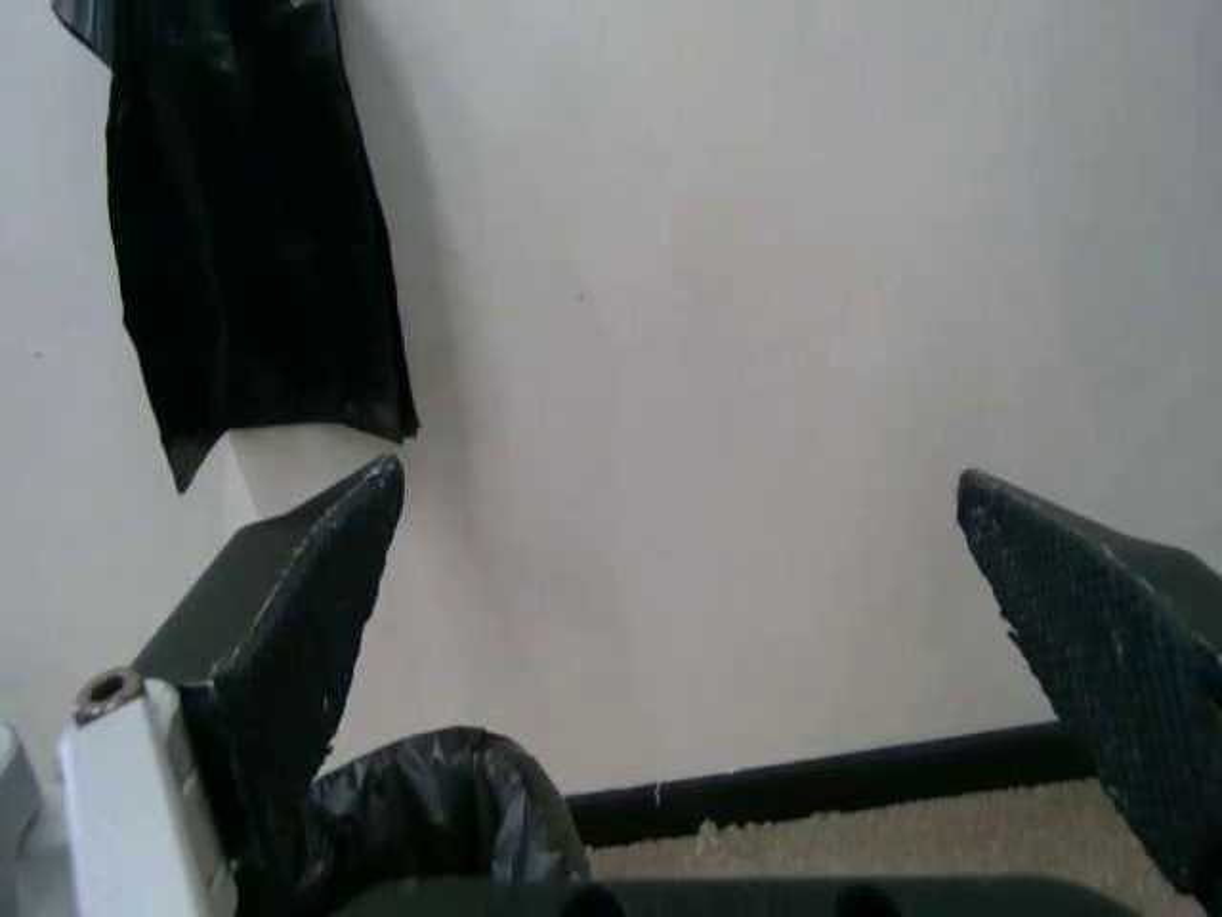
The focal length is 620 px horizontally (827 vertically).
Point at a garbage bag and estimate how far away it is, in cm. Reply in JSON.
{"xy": [249, 228], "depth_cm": 45.1}
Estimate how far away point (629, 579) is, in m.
0.577
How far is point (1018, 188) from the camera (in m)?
0.454
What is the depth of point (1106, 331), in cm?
47.7
